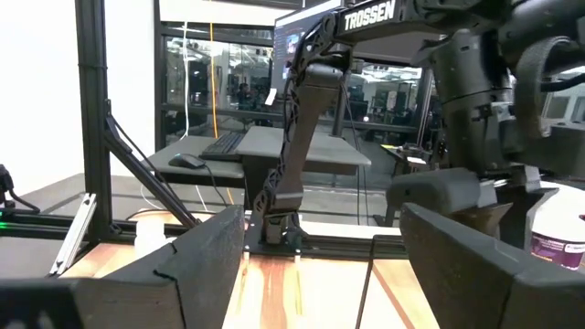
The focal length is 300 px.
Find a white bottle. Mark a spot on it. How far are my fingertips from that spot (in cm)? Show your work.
Where the fingertips would meet: at (326, 214), depth ≈ 10.9 cm
White bottle: at (149, 241), depth ≈ 51.3 cm
Ahead = object depth − fingertip depth = 51.3 − 10.9 = 40.4 cm
Right of the fingertips ≈ -27.0 cm
Down from the fingertips ≈ 11.8 cm
Total distance = √(ahead² + right² + down²) = √(40.4² + (-27.0)² + 11.8²) = 50.0 cm
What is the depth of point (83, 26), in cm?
51.4
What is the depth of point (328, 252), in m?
0.652
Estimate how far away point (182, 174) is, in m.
0.967
